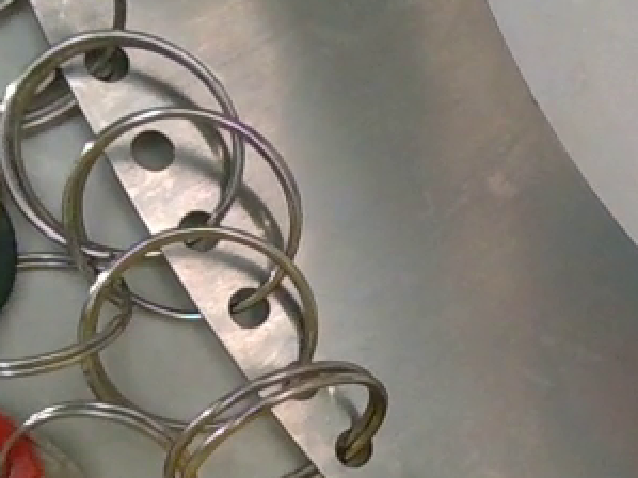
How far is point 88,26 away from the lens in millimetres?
93

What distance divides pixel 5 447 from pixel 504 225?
61 mm

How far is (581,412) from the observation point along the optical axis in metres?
0.104

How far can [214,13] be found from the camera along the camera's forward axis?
9.8 cm

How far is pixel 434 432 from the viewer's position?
9.8 centimetres

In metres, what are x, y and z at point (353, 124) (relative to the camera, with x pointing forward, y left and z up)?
(0.101, -0.004, 0.013)

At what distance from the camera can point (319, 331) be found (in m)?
0.096

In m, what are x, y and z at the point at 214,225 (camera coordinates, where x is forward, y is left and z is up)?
(0.092, 0.011, 0.001)

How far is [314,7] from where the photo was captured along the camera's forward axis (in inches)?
3.99

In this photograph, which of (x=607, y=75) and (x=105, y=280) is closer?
(x=105, y=280)

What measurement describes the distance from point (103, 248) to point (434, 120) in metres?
0.042

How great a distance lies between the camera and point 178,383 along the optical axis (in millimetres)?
91

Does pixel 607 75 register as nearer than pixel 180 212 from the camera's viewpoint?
No

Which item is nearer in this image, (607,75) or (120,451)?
(120,451)

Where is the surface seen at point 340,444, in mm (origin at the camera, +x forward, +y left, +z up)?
(93, -2, -23)

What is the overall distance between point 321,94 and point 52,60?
2.9cm

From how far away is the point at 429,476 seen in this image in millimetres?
97

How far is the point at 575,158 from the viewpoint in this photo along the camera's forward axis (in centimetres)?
11.0

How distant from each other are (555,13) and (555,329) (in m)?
0.043

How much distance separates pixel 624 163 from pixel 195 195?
0.193 ft

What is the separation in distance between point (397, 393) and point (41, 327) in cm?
3.9
